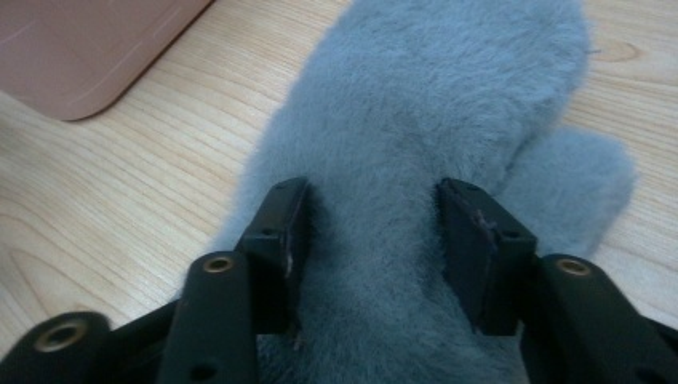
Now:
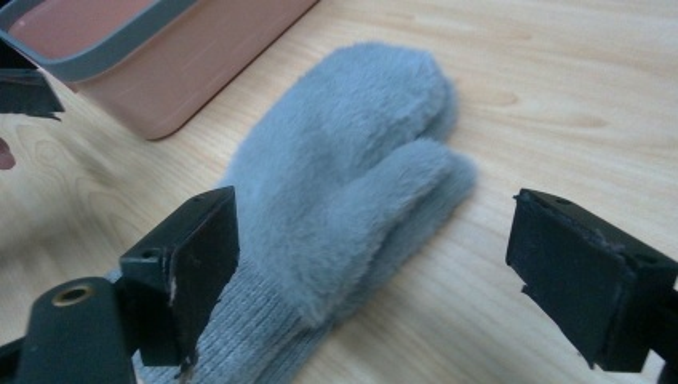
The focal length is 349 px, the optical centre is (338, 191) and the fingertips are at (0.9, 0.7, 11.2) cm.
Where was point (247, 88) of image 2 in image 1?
[216, 37]
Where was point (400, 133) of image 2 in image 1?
[538, 126]
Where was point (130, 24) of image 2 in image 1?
out of view
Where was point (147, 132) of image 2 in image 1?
[63, 107]
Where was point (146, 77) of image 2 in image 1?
[44, 14]
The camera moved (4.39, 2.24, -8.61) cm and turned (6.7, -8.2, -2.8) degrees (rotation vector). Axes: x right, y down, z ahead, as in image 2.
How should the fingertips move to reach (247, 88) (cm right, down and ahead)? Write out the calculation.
Match in image 1: (216, 37)
Lens distortion: small
Corrected for the turn = (216, 37) rotated by (-6.7, 8.2, 2.8) degrees = (280, 84)
Parallax in x = 280 − 247 = 33 px
Pixels from centre = 280 − 338 = -58 px
Depth = (focal length × move right − pixels from centre × move ahead) / parallax = (349 × 4.39 − (-58) × (-8.61)) / 33 = (1532.11 − 499.38) / 33 = 1032.73 / 33 = 31.3 cm
Right of the camera = (x − centre x) × depth / focal length = (247 − 338) × 31.3 / 349 = -8.2 cm
Down from the camera = (y − centre y) × depth / focal length = (88 − 191) × 31.3 / 349 = -9.2 cm
Offset = (right, down, depth) − fingertips = (-8.2, -9.2, 31.3) − (0.9, 0.7, 11.2) = (-9.1, -9.9, 20.1) cm
Is that point where the fingertips would close? no
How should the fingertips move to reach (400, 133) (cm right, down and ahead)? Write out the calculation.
Match in image 1: (538, 126)
Lens distortion: small
Corrected for the turn = (538, 126) rotated by (-6.7, 8.2, 2.8) degrees = (610, 175)
Parallax in x = 610 − 400 = 210 px
Pixels from centre = 610 − 338 = 272 px
Depth = (focal length × move right − pixels from centre × move ahead) / parallax = (349 × 4.39 − 272 × (-8.61)) / 210 = (1532.11 − (-2341.92)) / 210 = 3874.03 / 210 = 18.4 cm
Right of the camera = (x − centre x) × depth / focal length = (400 − 338) × 18.4 / 349 = 3.3 cm
Down from the camera = (y − centre y) × depth / focal length = (133 − 191) × 18.4 / 349 = -3.1 cm
Offset = (right, down, depth) − fingertips = (3.3, -3.1, 18.4) − (0.9, 0.7, 11.2) = (2.4, -3.8, 7.2) cm
Is that point where the fingertips would close? no
